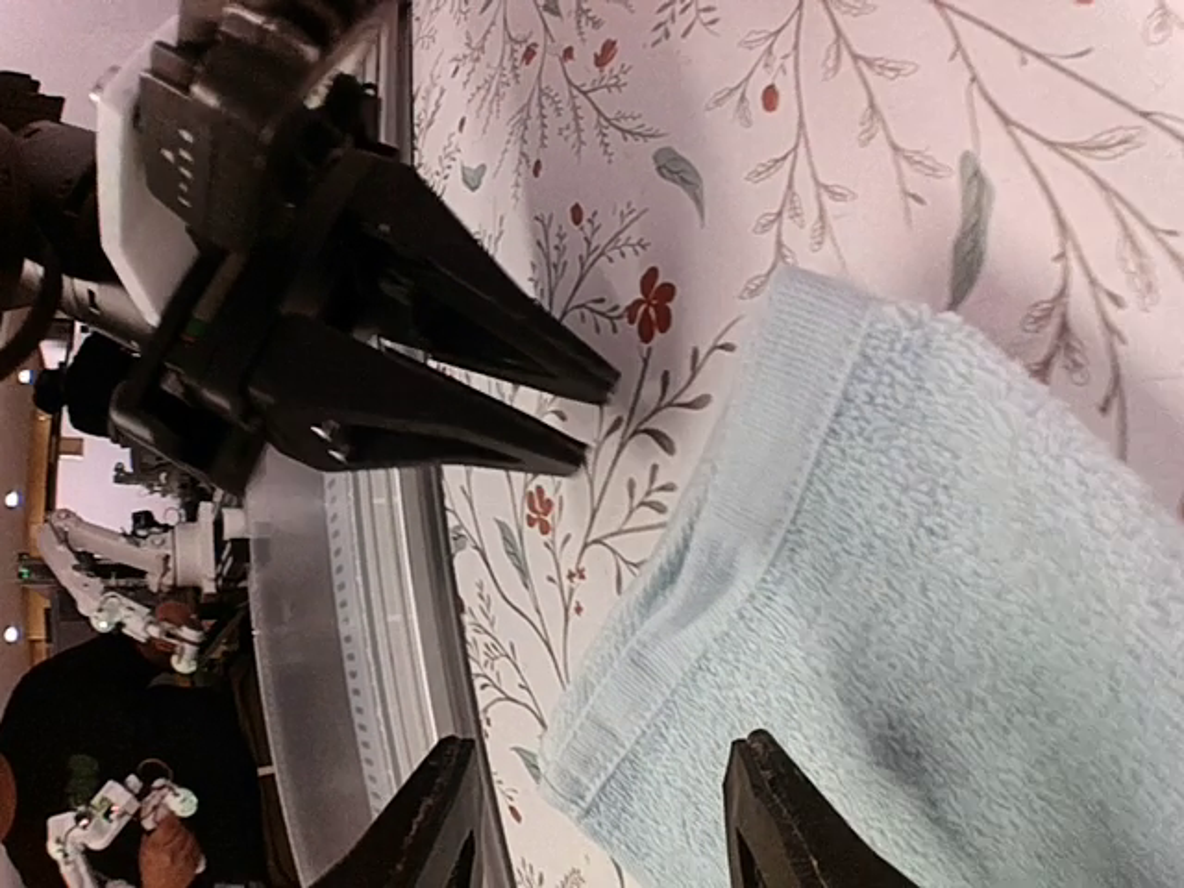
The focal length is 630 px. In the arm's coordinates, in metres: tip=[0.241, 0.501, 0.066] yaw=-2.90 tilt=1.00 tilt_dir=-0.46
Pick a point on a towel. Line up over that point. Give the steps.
Towel: pixel (911, 578)
Spot straight below the gripper: (750, 708)
Offset right in the image ~ 0.036 m
Offset up in the image ~ 0.028 m
Image right, in the arm's axes = (cos(yaw), sin(yaw)) = (cos(-2.90), sin(-2.90)) = (-0.971, -0.239)
Image up, in the arm's axes = (-sin(yaw), cos(yaw)) = (0.239, -0.971)
Move = offset right * image right + offset up * image up = 0.036 * (-0.971, -0.239) + 0.028 * (0.239, -0.971) = (-0.028, -0.036) m
Goal = tip + move = (0.241, 0.501) + (-0.028, -0.036) = (0.213, 0.465) m
Distance to move = sqrt((-0.028)**2 + (-0.036)**2) = 0.046 m
Already lined up (within 0.02 m)? 0.046 >= 0.02, so no
